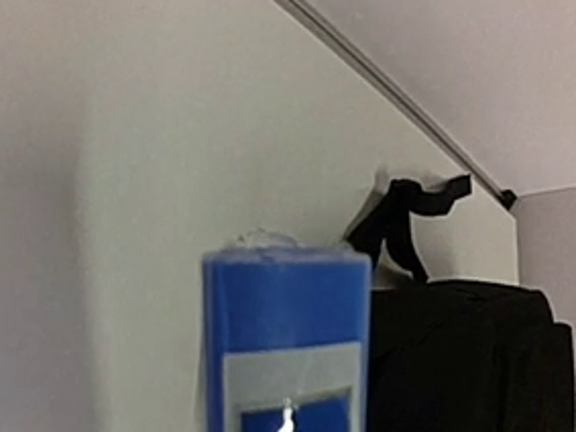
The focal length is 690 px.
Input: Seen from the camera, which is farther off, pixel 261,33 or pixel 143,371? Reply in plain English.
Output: Measured from the camera, the farther of pixel 261,33 and pixel 143,371 is pixel 261,33.
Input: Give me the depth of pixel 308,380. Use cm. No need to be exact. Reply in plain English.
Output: The range from the camera to pixel 308,380 is 6 centimetres.
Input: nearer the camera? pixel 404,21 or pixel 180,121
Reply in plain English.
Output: In the depth comparison of pixel 404,21 and pixel 180,121, the closer one is pixel 180,121.
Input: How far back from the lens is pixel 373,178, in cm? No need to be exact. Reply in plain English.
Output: Pixel 373,178 appears at a camera distance of 65 centimetres.
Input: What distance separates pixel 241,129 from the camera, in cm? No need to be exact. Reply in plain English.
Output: The range from the camera to pixel 241,129 is 50 centimetres.
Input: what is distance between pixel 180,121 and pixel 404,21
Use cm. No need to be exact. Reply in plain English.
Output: A straight line from pixel 180,121 to pixel 404,21 would be 31 centimetres long.
